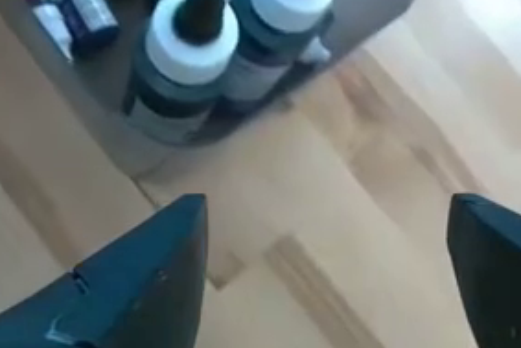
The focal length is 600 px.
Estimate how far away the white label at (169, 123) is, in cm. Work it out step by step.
Physical size ~ 2.7 cm
Edge pixels: (127, 115), (198, 129)
Apparent size = sqrt((198 - 127)**2 + (129 - 115)**2) = 72 px
Depth = focal length * physical size / apparent size = 600 * 2.7 / 72 = 22.5 cm
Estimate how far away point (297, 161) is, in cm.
29.2
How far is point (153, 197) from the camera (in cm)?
26.3
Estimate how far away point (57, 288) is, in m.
0.07
